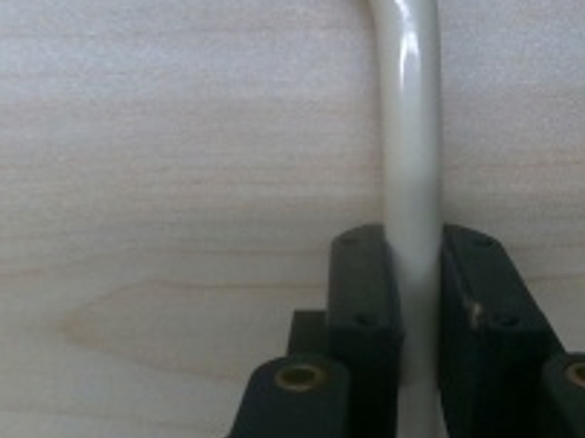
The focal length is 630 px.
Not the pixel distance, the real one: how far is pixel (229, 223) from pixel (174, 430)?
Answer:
4.0 centimetres
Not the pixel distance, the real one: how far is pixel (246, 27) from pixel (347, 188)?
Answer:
3.4 centimetres
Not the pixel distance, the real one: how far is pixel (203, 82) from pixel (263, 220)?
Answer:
2.7 centimetres
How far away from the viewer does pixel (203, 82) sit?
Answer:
11.4 centimetres
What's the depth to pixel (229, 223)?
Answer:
11.5 centimetres
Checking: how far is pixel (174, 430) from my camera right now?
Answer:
11.8 centimetres
